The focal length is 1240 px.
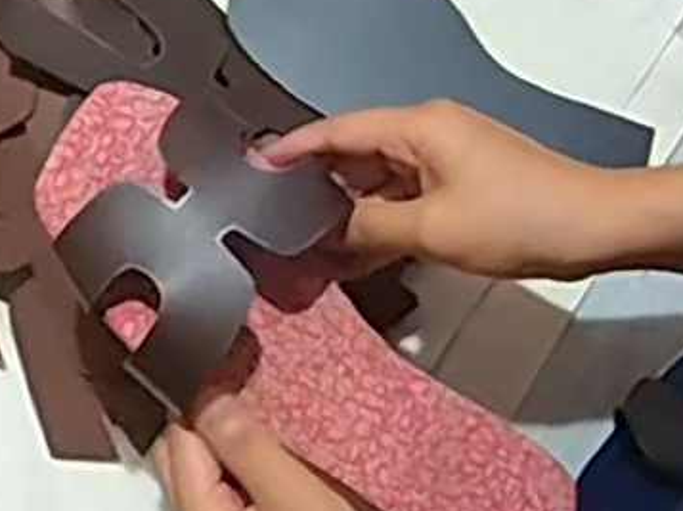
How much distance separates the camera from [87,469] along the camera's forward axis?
1.795 ft

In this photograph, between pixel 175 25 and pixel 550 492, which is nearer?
pixel 550 492

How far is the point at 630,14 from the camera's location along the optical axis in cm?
57.6

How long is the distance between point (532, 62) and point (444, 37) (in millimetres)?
43

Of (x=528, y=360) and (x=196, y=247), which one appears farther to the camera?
(x=528, y=360)

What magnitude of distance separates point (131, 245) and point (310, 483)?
10.3 centimetres

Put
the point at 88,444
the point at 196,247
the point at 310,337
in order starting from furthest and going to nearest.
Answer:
1. the point at 88,444
2. the point at 310,337
3. the point at 196,247

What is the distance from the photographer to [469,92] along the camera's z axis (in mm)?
570

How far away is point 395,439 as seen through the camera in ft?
1.54

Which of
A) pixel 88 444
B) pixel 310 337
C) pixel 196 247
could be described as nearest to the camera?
pixel 196 247

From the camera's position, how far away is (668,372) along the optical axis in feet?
1.65

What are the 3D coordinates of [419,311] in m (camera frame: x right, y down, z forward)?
(0.035, 0.024, 0.551)

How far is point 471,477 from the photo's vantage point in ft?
1.57

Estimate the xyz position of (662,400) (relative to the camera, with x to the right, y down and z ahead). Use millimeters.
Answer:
(122, 55, 478)

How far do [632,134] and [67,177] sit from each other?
0.879 ft

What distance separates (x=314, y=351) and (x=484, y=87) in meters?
0.17

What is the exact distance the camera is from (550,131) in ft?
1.88

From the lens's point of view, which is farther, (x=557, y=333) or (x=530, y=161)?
(x=557, y=333)

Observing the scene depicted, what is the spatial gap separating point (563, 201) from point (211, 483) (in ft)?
0.51

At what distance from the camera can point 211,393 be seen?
0.44 metres

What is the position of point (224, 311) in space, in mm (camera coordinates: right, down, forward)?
(-40, 19, 427)

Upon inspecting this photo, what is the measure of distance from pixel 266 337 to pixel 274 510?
6.3 cm

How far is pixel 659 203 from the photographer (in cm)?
42.6
